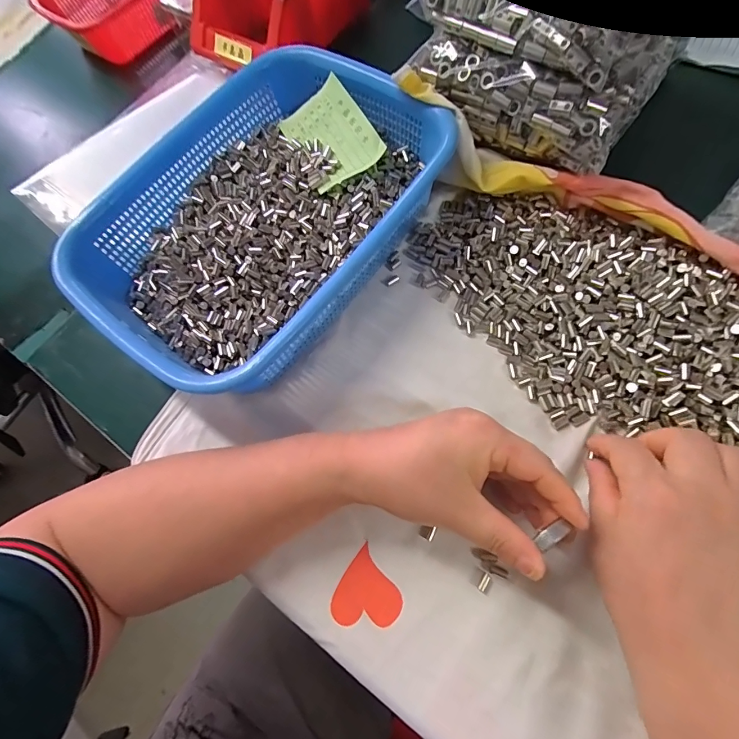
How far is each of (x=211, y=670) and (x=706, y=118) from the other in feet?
2.325

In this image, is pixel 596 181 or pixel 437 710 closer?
pixel 437 710

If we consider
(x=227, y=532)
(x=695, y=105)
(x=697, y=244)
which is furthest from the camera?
(x=695, y=105)

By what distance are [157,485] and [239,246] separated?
191 millimetres

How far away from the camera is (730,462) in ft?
0.702

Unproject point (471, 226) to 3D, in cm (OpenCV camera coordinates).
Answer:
(8.4, -11.8, 33.8)

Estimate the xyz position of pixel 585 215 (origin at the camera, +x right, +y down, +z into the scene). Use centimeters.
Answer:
(16.7, -11.9, 31.8)

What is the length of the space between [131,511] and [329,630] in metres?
0.141

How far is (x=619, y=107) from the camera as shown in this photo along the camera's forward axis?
0.263m

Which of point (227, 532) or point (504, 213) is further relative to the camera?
point (504, 213)

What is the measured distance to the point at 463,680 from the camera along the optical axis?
0.240 m

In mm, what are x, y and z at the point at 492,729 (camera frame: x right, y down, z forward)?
(69, 202, 230)

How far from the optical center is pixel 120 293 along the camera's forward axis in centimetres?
33.5

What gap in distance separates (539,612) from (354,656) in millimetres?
116

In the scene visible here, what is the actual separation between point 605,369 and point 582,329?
0.032 meters

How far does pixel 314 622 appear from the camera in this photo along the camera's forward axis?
0.261 metres

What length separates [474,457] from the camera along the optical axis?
21.4 cm

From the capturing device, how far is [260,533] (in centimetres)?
23.8

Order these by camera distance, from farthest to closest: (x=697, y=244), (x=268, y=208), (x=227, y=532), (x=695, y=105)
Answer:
(x=695, y=105) > (x=268, y=208) > (x=697, y=244) > (x=227, y=532)

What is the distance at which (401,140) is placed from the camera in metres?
0.352

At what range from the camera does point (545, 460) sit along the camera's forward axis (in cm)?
21.7

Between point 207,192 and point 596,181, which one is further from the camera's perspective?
point 207,192

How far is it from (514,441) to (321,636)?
0.174m
